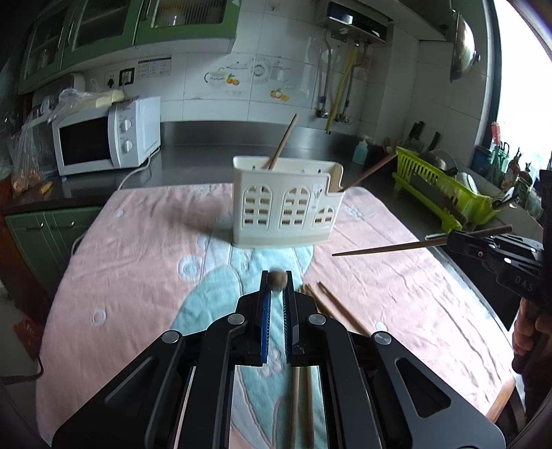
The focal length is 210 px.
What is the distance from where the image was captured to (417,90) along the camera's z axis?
86.0 cm

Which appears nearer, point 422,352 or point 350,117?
point 422,352

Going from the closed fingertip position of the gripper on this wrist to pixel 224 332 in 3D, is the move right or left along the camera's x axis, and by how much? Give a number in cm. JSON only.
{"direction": "left", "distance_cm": 1.8}

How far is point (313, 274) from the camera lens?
34.2cm

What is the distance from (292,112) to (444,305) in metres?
1.07

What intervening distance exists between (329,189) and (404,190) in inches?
24.87

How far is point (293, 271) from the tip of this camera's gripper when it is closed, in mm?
219

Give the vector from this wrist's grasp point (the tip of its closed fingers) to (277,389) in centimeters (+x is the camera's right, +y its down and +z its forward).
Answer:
(0.0, 15.1, 5.4)

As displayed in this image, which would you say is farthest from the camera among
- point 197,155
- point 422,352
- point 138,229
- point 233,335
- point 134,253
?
point 197,155

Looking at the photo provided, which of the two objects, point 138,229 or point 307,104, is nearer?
point 138,229

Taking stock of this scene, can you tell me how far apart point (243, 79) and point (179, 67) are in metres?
0.33

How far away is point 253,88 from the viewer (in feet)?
2.95

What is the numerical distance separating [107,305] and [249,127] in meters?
0.99

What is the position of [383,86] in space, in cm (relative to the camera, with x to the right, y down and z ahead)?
(57.3, -74.3, 87.7)

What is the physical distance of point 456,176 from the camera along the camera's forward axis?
1.755ft

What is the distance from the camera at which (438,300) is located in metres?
0.31

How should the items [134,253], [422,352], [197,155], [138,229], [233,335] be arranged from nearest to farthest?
[233,335]
[422,352]
[134,253]
[138,229]
[197,155]

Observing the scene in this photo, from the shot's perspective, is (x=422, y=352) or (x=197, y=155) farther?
(x=197, y=155)

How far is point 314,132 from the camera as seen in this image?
3.610 feet

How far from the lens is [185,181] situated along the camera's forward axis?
1.917 ft

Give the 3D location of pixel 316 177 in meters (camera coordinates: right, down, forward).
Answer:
(0.060, -0.072, 0.325)

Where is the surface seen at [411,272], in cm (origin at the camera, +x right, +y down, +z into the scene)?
(27.2, 10.0, 36.7)

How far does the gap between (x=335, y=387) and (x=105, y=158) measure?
0.88 metres

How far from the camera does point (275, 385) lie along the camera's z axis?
0.19 m

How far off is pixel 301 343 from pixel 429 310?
0.37m

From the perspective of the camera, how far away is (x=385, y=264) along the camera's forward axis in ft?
1.26

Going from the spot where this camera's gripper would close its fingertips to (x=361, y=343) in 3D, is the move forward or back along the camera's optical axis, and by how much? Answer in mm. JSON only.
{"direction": "back", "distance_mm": 67}
